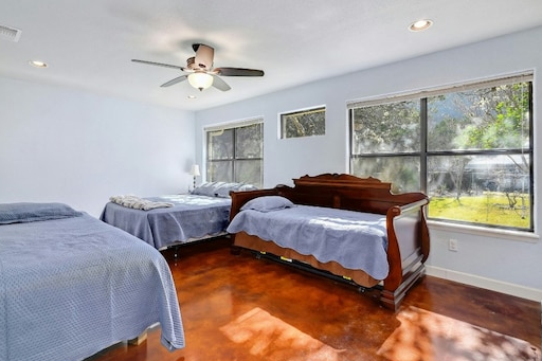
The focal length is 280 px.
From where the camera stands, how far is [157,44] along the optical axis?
2708mm

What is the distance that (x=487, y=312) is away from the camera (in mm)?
2370

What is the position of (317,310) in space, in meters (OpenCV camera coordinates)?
(0.37, 1.06, 2.35)

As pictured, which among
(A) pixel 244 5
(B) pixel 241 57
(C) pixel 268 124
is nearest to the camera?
(A) pixel 244 5

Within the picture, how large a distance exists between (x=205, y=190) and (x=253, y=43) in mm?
2972

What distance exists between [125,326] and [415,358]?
5.70 ft

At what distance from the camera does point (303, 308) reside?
7.81 ft

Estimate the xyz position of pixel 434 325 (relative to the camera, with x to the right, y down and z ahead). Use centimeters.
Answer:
(120, 107, 217)

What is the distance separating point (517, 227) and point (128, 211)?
4200mm

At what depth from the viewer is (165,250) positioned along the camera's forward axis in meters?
3.87

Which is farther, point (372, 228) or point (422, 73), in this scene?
point (422, 73)

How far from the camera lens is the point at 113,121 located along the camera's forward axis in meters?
4.78

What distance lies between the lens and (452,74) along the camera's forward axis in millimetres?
2960

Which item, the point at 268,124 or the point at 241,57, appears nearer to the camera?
the point at 241,57

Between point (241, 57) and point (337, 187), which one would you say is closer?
point (241, 57)

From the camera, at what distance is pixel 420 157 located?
3.27 metres

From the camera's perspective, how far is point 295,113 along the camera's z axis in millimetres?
4432

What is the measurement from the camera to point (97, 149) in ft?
15.1

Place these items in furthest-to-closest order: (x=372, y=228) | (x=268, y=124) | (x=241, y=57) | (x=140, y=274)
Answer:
(x=268, y=124), (x=241, y=57), (x=372, y=228), (x=140, y=274)

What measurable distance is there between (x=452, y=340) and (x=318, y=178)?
2277 millimetres

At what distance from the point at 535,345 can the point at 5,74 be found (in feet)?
19.8

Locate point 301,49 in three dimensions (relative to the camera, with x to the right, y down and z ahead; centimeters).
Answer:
(31, -137, 292)

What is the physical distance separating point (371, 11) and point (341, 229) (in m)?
1.82
